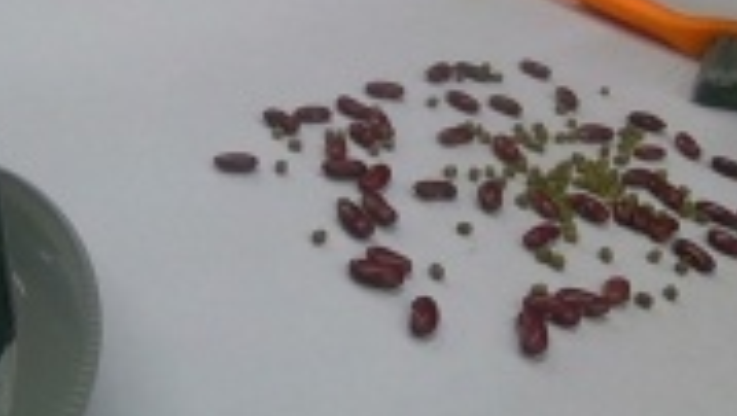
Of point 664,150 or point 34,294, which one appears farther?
point 664,150

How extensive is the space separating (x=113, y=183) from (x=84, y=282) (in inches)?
3.41

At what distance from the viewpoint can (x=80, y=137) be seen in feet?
1.013

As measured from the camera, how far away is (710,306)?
11.51 inches

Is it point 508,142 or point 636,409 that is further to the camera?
point 508,142

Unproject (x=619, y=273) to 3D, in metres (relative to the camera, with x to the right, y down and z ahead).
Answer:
(0.083, 0.021, 0.299)

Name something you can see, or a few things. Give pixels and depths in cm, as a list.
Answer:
- handle (619, 2): 48.6 cm

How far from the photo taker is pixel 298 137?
0.335 m

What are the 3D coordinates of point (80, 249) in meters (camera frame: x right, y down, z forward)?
(-0.070, 0.010, 0.218)

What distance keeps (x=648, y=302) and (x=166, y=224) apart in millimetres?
153

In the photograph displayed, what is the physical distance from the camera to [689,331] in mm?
280

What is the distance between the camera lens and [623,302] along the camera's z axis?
0.286 meters

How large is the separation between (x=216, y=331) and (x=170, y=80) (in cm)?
14.5

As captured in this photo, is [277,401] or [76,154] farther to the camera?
[76,154]

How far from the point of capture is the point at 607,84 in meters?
0.422

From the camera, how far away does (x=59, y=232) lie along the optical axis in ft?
0.737

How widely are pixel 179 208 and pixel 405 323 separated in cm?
8.3

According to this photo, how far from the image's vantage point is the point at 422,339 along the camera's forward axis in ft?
0.840
